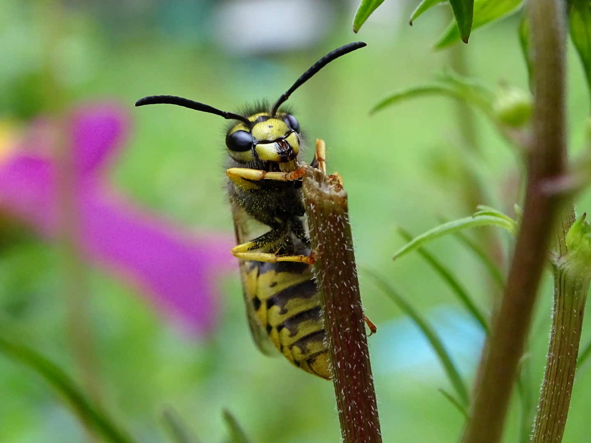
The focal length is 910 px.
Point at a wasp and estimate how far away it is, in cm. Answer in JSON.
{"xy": [275, 224], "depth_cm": 5.2}
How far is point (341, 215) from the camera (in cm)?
3.4
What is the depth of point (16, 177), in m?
0.07
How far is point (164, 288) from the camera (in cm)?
7.2
